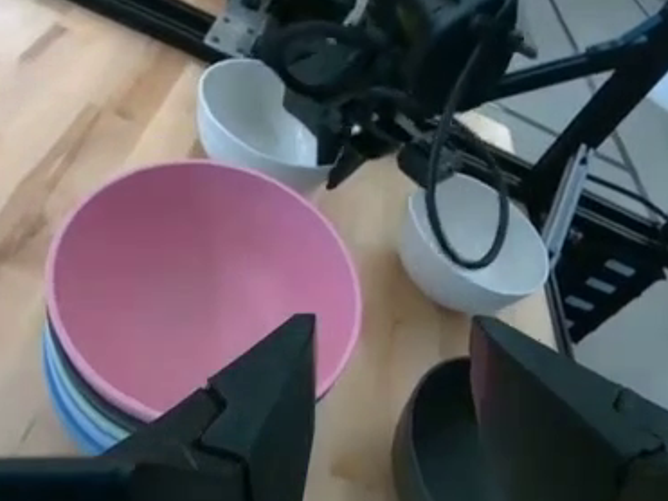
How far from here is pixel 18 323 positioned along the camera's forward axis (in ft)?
1.232

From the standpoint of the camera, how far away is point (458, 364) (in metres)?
0.414

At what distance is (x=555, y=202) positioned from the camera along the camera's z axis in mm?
692

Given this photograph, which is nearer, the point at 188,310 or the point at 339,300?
the point at 339,300

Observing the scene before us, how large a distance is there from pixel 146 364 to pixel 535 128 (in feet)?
8.718

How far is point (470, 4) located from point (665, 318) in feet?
7.679

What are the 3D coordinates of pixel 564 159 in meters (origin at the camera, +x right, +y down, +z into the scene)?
(0.283, -0.112, 0.708)

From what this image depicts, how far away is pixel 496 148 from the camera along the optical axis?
2.565 feet

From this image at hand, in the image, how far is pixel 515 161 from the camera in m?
0.777

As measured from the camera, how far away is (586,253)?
0.795m

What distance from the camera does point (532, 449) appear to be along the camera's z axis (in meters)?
0.079

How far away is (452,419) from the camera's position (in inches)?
17.05

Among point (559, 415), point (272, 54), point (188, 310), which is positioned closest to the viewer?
point (559, 415)

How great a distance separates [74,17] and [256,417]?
655mm

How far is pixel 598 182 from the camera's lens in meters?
0.852

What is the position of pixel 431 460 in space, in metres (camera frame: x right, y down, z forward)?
(0.069, 0.148, 0.414)

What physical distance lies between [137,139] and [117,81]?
81 millimetres

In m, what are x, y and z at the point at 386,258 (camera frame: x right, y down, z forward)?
(0.051, 0.008, 0.567)

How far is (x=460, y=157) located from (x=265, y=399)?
0.699 meters

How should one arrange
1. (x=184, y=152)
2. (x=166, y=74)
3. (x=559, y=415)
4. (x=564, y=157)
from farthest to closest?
(x=564, y=157)
(x=166, y=74)
(x=184, y=152)
(x=559, y=415)

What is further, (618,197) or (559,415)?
(618,197)

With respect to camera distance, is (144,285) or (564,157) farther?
(564,157)
